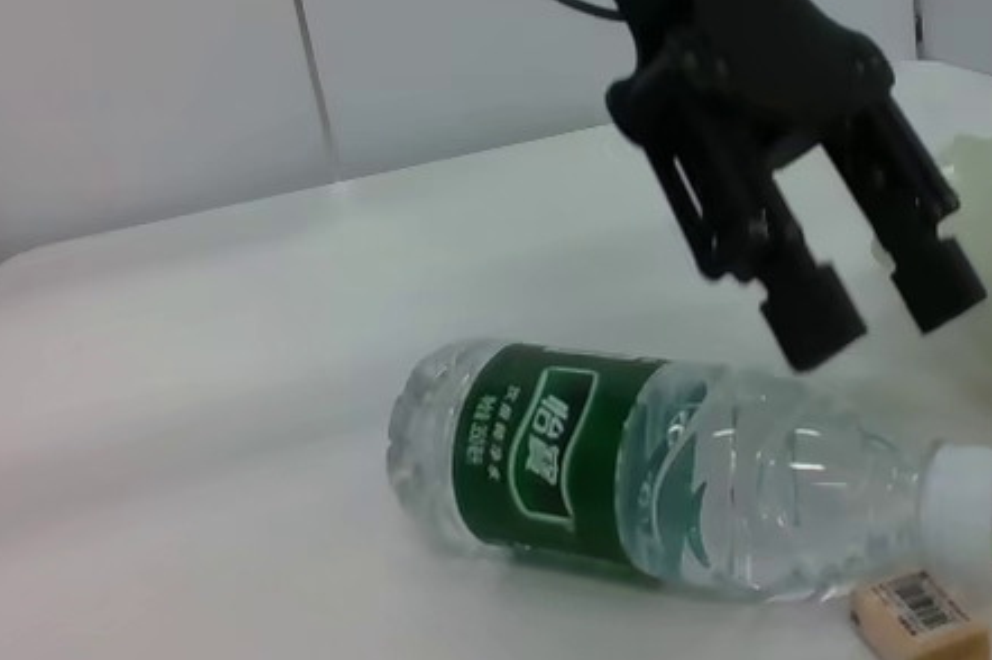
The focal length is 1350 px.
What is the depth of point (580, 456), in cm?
36.4
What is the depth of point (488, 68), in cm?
87.2
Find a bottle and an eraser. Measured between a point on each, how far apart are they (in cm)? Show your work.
Bottle: pixel (667, 468), depth ~ 35.6 cm
Eraser: pixel (921, 618), depth ~ 33.4 cm
Offset in the image plane ~ 7.0 cm
Depth offset = 35.6 - 33.4 = 2.2 cm
Total distance = sqrt(offset in the image plane**2 + depth offset**2) = sqrt(7.0**2 + 2.2**2) = 7.3 cm
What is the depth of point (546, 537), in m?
0.38
